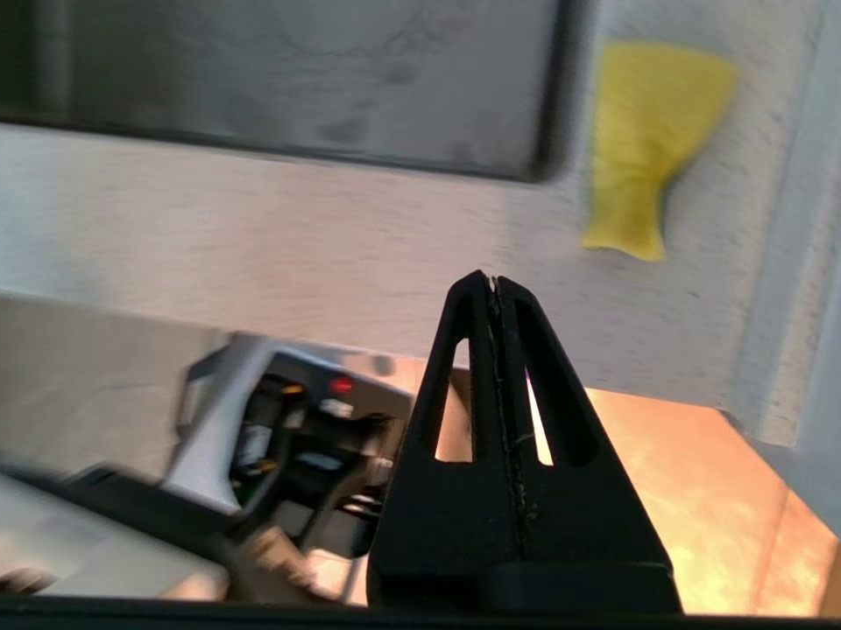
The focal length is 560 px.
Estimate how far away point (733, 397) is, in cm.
29.1
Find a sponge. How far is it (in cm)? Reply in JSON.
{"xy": [650, 149], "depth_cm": 26.3}
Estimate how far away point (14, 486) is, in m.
0.437
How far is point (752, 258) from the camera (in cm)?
28.2
